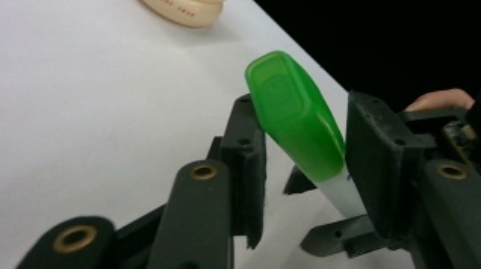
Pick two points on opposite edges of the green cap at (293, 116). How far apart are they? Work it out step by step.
Real size ≈ 4.8 cm
Endpoints: (264, 57), (325, 178)
Size in the image = √((325 - 264)² + (178 - 57)²) = 136 px
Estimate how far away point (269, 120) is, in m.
0.094
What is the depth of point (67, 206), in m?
0.158
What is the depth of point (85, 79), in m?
0.219
